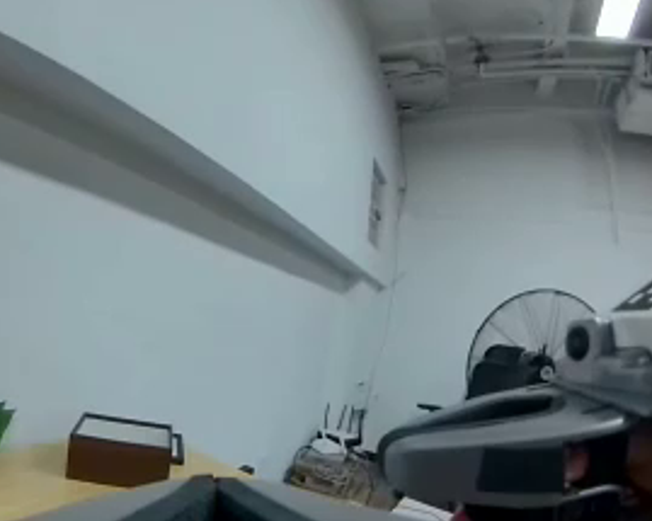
Q1. distance camera the point at [270, 422]
Answer in feet. Number only.
A1. 5.5

Q2. Who is nearer to the camera, the point at [357, 313] or the point at [478, 95]?
A2. point at [357, 313]

Q3. If I drew a straight line from the point at [224, 255] to the point at [178, 405], how long would it be, in feet? Number only.
A3. 1.8

Q4. Estimate how far from the lens the point at [401, 410] is. Answer in feet. Number only.
A4. 9.5

Q5. depth from camera for the point at [548, 161]
Answer in feet. Number only.
A5. 10.3

Q6. Measure the point at [478, 95] to the point at [401, 410], straight line. Answer in feet. Number only.
A6. 9.4

